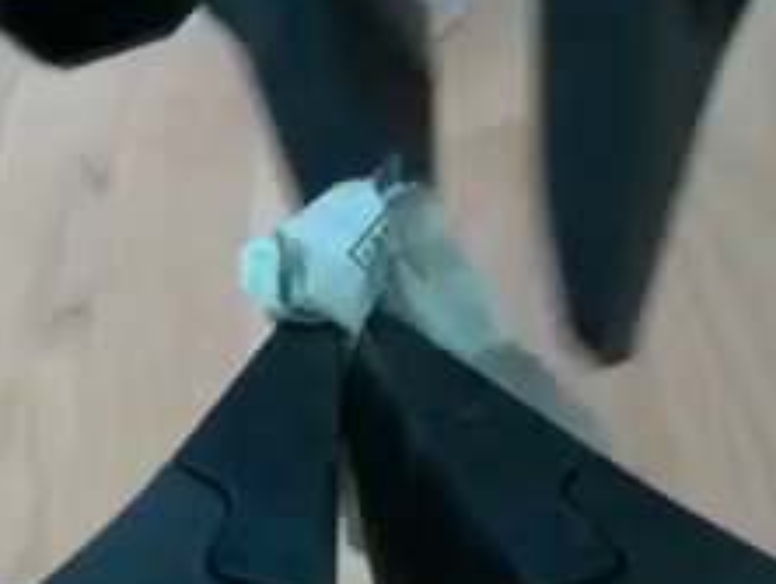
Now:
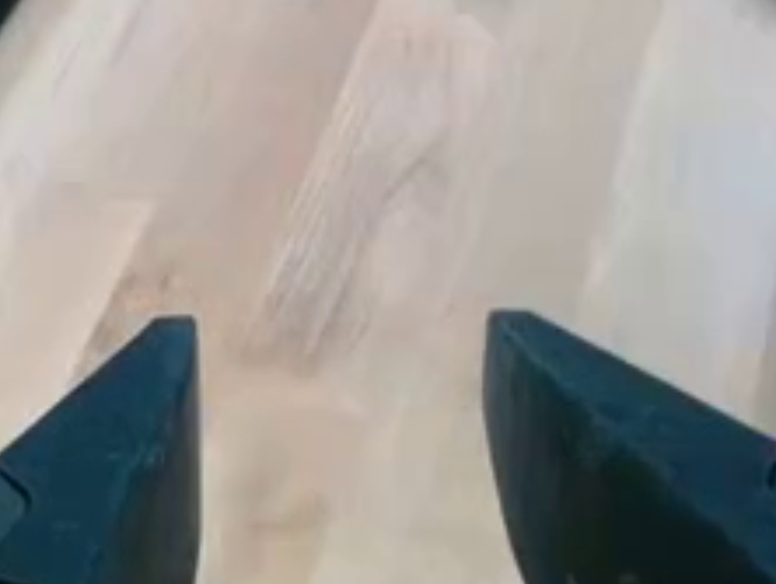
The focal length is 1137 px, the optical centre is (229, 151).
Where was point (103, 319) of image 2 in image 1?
out of view
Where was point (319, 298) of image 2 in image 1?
out of view
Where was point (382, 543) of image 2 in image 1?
out of view
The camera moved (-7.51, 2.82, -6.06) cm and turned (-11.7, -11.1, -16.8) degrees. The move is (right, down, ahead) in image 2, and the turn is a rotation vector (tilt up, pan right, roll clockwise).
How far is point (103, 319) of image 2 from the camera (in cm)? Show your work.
In image 1: out of view, so can't triangulate
Estimated depth ≈ 35.6 cm
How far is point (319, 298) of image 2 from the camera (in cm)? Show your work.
In image 1: out of view, so can't triangulate
Estimated depth ≈ 33.4 cm
